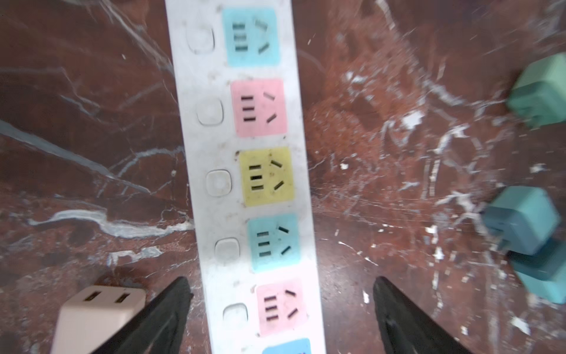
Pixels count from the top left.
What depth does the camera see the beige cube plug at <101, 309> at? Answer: 13 cm, roughly.
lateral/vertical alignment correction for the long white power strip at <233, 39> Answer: Move the gripper 3 cm left and 10 cm up.
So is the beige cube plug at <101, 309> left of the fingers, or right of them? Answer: Left.
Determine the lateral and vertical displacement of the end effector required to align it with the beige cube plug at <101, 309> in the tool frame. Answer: Aligning the claw with the beige cube plug at <101, 309> in the gripper's frame takes 11 cm left and 4 cm down.
